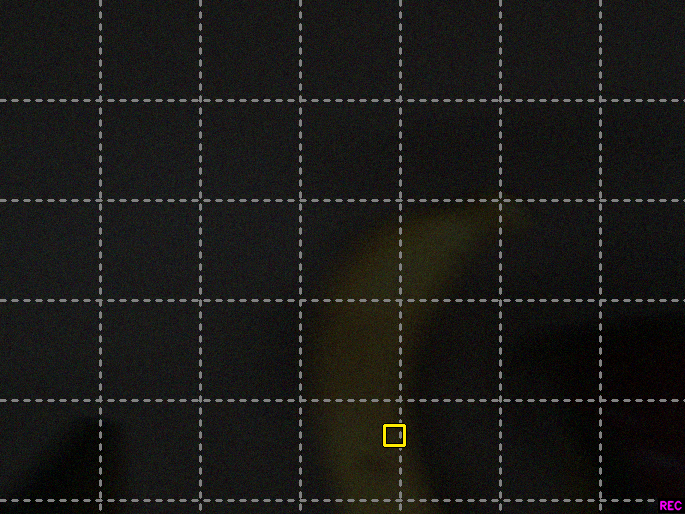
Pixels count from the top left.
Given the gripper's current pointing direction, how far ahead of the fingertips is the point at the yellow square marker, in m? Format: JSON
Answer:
{"estimate_m": 0.105}
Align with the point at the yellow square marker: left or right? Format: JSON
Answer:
{"estimate": "right"}
